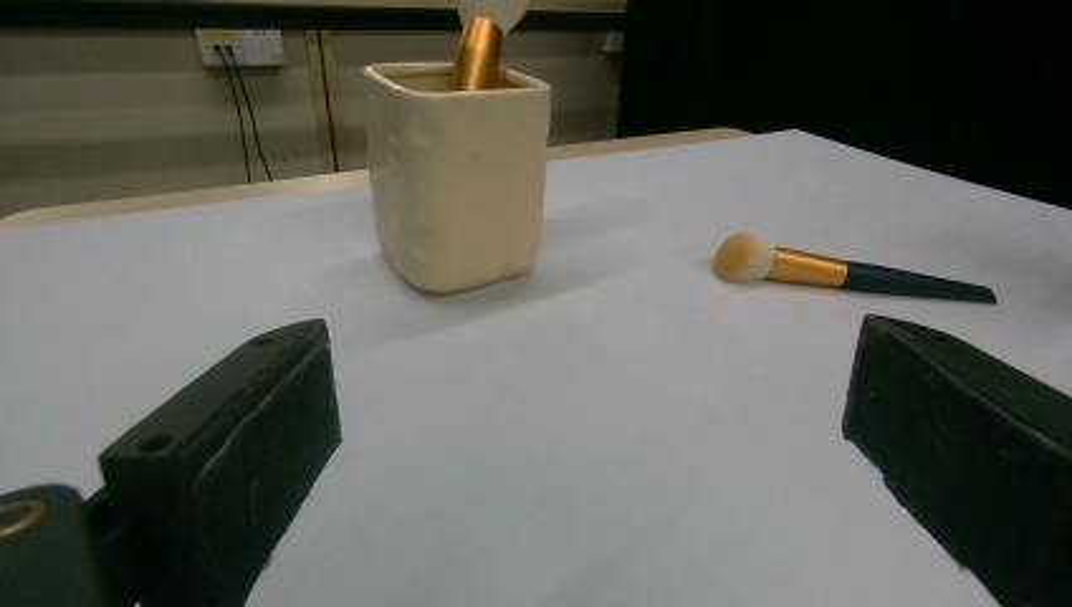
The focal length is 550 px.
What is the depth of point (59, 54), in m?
1.075
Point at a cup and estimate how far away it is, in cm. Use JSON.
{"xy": [456, 140], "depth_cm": 25.7}
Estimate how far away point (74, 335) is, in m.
0.257
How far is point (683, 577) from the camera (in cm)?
17.4
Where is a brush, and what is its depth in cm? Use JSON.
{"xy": [749, 259], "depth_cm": 33.3}
